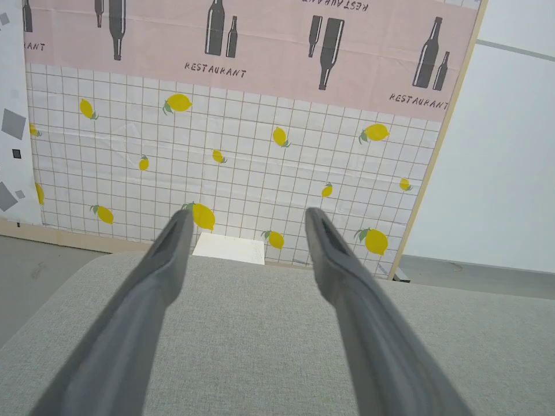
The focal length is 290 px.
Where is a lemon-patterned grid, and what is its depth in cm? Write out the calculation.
Position in the image: (257, 184)
Edge pixels: (33, 143), (414, 199)
Apparent size = √((414 - 33)² + (199 - 143)²) = 385 px
Real size ≈ 126.0 cm
Depth = focal length × real size / apparent size = 290 × 126.0 / 385 = 94.9 cm
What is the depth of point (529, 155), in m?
1.00
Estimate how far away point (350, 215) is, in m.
0.94
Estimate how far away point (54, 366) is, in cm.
26.2
